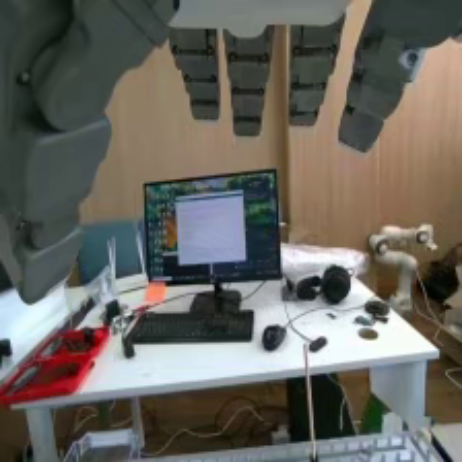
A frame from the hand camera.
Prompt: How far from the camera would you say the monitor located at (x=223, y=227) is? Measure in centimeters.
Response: 111.6 centimeters.

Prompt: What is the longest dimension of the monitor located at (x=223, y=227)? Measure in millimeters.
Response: 532 millimeters.

